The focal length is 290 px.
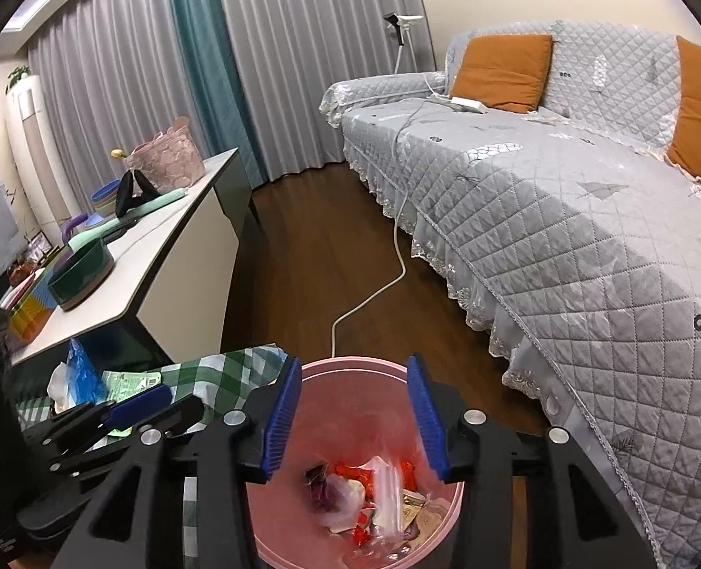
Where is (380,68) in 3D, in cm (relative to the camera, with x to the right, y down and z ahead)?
(21.0, -154.1, 166.1)

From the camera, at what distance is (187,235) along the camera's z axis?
0.503 metres

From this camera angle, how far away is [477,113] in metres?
0.815

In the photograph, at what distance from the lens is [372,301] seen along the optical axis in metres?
0.819

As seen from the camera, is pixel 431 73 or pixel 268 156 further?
pixel 268 156

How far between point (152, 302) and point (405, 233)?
2.919 ft

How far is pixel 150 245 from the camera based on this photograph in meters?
0.410

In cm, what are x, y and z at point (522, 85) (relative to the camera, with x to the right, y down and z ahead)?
(61.8, -73.0, 73.9)

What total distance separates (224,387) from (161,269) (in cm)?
21.2

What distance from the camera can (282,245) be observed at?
1.195 m

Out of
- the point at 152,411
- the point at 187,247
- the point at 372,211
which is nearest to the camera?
the point at 152,411

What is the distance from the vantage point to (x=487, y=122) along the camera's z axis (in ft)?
2.068

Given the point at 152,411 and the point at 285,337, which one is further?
the point at 285,337

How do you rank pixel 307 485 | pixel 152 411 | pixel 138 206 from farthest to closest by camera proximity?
pixel 138 206 → pixel 307 485 → pixel 152 411

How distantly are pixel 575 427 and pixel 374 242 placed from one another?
887mm

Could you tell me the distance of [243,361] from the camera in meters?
0.373

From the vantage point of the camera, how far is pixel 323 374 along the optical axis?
0.332 m

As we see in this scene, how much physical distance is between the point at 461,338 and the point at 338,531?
19.58 inches

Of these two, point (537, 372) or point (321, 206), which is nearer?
point (537, 372)

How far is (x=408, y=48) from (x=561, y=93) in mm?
1269

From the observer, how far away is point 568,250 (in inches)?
10.64

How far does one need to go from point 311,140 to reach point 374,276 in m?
1.447

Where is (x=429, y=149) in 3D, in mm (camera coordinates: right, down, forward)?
(165, -286, 555)
